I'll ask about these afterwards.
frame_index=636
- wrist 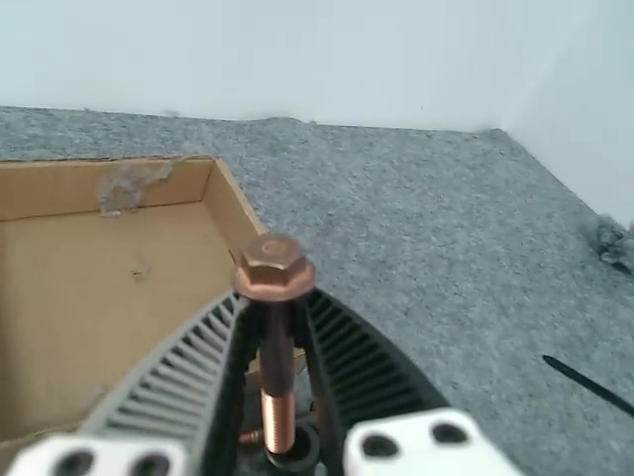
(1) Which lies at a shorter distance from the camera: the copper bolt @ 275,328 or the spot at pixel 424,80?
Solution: The copper bolt @ 275,328, I think.
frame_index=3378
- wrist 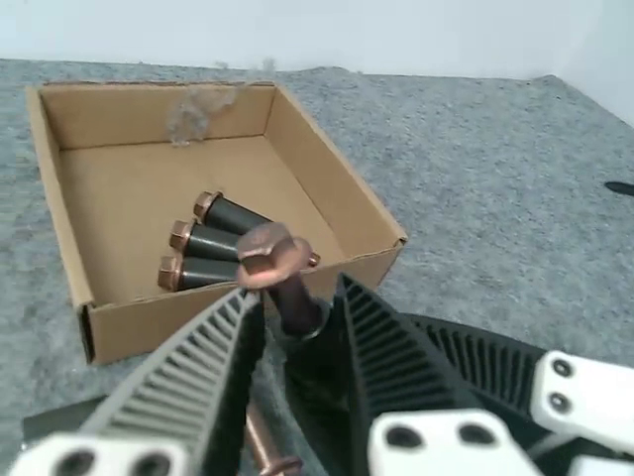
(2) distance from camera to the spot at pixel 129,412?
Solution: Depth: 8.1 cm.
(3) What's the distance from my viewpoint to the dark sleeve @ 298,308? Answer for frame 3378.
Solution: Roughly 11.8 cm from the viewpoint.
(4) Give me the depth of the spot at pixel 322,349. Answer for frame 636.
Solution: I'd say 10.4 cm.
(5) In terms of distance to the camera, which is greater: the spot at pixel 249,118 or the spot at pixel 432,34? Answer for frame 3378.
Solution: It's the spot at pixel 432,34.
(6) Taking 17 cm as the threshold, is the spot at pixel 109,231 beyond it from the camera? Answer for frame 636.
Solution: Yes
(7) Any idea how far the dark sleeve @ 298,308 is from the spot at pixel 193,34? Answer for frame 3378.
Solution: About 41.4 cm, straight-line.
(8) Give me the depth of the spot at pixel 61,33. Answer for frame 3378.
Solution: It's 40.1 cm away.
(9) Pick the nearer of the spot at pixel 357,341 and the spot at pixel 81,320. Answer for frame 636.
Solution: The spot at pixel 357,341 is nearer the lens.
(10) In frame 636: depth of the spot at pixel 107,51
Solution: 37.1 cm.
